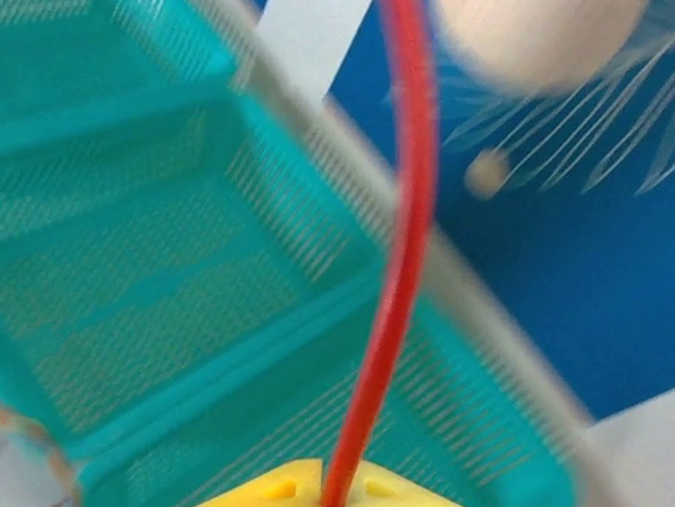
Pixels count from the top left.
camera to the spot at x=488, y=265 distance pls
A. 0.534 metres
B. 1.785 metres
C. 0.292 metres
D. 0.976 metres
A.
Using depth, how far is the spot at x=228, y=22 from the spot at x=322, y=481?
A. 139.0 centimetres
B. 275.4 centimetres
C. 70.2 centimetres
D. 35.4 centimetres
C.
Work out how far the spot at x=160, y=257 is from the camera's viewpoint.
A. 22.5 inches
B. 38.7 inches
A.
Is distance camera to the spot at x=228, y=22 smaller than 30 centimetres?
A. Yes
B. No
B.
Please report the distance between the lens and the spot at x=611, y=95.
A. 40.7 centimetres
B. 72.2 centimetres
A.
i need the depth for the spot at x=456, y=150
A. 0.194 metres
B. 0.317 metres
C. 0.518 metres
C.
